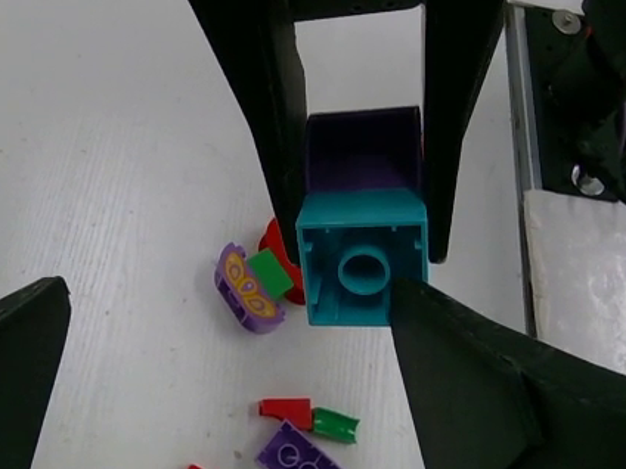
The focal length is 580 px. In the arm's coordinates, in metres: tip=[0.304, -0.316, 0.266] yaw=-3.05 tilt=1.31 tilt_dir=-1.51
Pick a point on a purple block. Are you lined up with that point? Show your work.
Purple block: pixel (291, 457)
Where the gripper would land if it went straight down: (190, 406)
Error right in the image ≈ 0.063 m
Error up in the image ≈ -0.032 m
Image right, in the arm's axes = (cos(yaw), sin(yaw)) = (cos(-3.05), sin(-3.05)) = (-0.996, -0.091)
Image up, in the arm's axes = (-sin(yaw), cos(yaw)) = (0.091, -0.996)
Move = error right × image right + error up × image up = 0.063 × (-0.996, -0.091) + (-0.032) × (0.091, -0.996) = (-0.066, 0.026) m
New position = tip + move = (0.304, -0.316) + (-0.066, 0.026) = (0.238, -0.290) m
Length of the move = √((-0.066)² + 0.026²) = 0.071 m
Lined up (within 0.02 m)? 0.071 ≥ 0.02, so no
